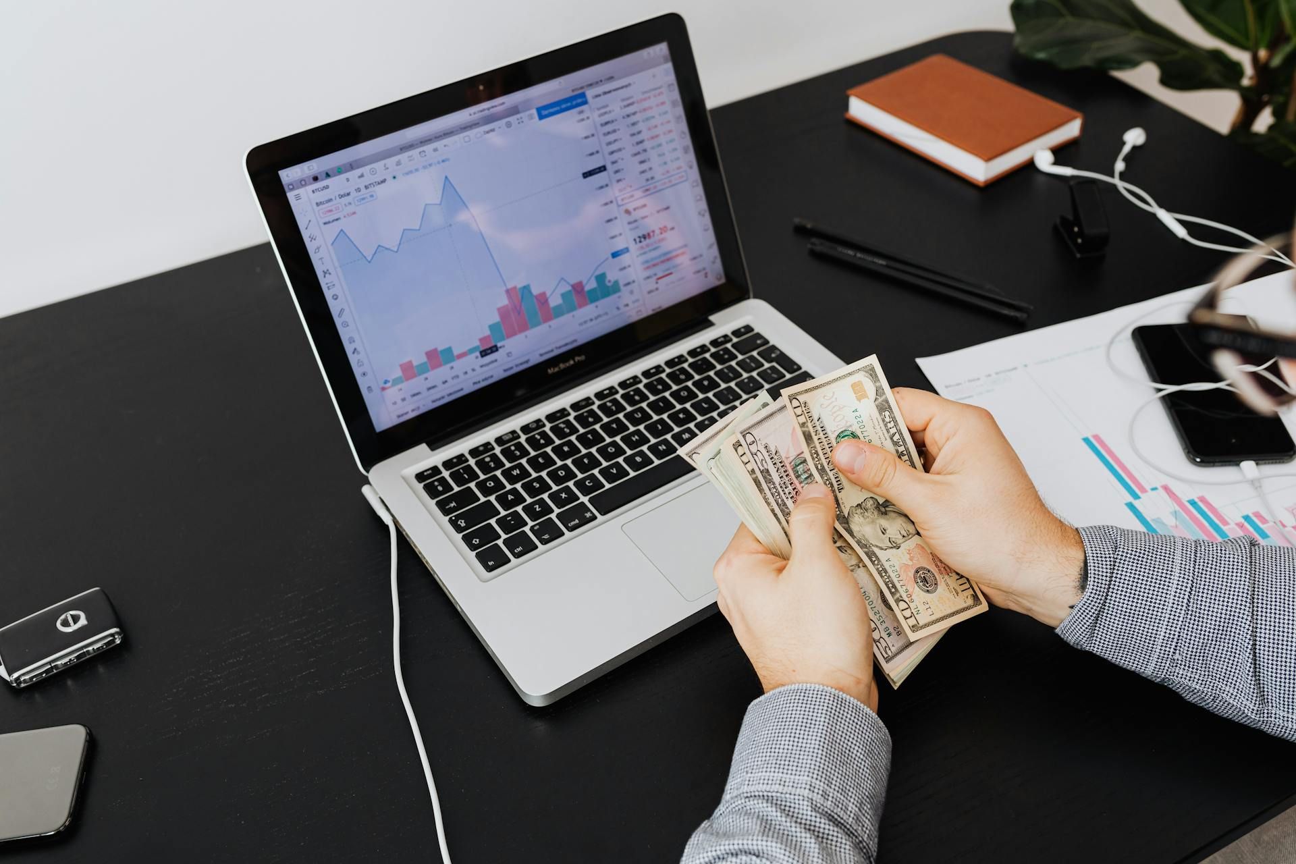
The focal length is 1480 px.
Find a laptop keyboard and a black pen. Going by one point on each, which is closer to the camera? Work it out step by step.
Laptop keyboard: at (598, 448), depth ≈ 89.9 cm
Black pen: at (911, 266), depth ≈ 105.1 cm
Comparison: 89.9 < 105.1
Closer to the camera: laptop keyboard
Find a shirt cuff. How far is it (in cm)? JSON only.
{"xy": [815, 754], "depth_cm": 73.0}
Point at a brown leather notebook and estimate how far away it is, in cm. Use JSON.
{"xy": [960, 117], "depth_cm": 115.7}
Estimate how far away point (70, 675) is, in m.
0.824
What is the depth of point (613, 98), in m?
0.917
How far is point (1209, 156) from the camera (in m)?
1.148
